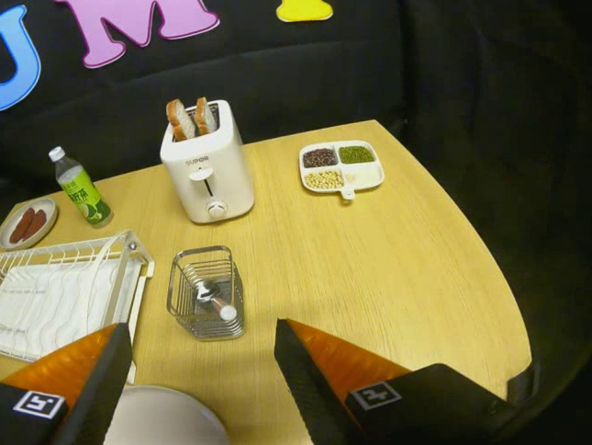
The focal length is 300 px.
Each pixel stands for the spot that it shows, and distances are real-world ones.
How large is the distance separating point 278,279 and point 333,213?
0.155m

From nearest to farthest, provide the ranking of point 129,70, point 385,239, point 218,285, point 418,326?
1. point 418,326
2. point 218,285
3. point 385,239
4. point 129,70

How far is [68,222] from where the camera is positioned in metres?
0.556

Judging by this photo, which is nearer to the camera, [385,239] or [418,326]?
[418,326]

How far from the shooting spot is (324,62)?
0.687 m

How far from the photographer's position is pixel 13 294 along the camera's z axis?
386 millimetres

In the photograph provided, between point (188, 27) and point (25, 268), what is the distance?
74.1 centimetres

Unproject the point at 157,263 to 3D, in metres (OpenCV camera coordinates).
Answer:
(-0.219, 0.079, 0.443)

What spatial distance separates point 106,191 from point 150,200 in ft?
0.556

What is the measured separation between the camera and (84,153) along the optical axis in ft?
2.215

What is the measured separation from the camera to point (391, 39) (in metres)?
0.677

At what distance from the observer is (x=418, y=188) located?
503mm

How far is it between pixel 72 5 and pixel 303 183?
28.39 inches

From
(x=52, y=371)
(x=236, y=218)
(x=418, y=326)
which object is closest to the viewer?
(x=52, y=371)

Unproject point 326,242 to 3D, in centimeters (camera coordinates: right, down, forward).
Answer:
(4.5, 3.3, 43.9)

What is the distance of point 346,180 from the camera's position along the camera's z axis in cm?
51.8

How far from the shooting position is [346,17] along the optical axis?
603 millimetres

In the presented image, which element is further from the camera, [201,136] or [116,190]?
[116,190]

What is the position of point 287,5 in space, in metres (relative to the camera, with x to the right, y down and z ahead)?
(0.035, -0.585, 0.549)

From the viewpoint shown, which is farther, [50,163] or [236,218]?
[50,163]

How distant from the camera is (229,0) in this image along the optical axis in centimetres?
50.3

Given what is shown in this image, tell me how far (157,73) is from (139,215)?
1.340 ft

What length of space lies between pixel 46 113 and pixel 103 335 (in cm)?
82.2
